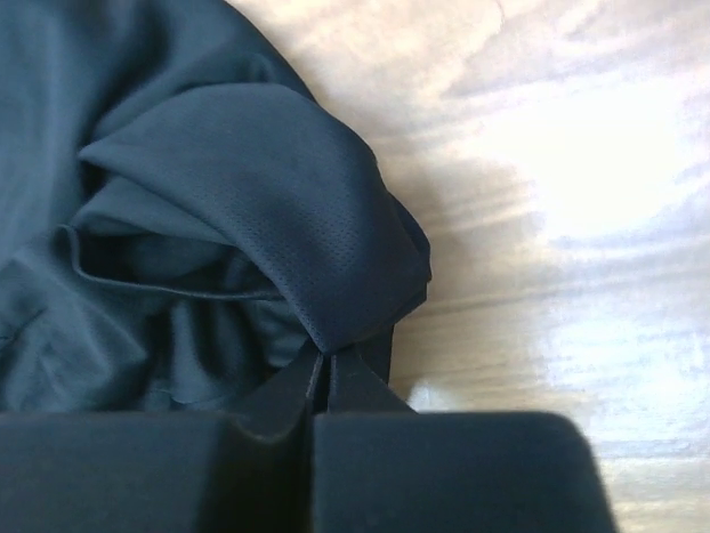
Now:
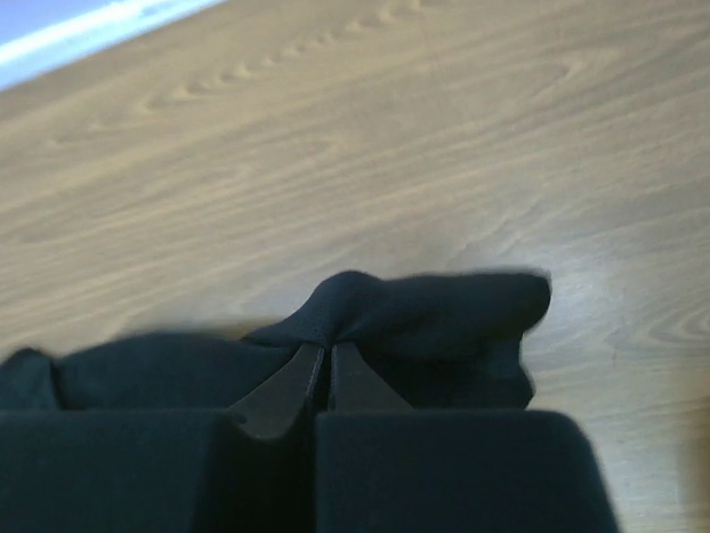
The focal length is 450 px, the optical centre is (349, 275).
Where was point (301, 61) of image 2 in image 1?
out of view
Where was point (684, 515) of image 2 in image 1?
out of view
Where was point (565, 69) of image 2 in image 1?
out of view
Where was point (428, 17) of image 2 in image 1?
out of view
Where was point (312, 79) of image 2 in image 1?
out of view
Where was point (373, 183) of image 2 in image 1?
out of view
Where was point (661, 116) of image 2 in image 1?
out of view
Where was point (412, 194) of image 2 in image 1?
out of view
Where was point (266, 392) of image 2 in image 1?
on the gripper
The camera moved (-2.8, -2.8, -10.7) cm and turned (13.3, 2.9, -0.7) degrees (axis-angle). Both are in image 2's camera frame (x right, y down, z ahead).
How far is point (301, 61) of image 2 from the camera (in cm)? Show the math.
Same point in image 1: out of view, so can't triangulate
Estimated depth: about 31.3 cm
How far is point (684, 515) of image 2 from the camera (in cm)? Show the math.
Same point in image 1: out of view, so can't triangulate
Estimated depth: about 22.9 cm
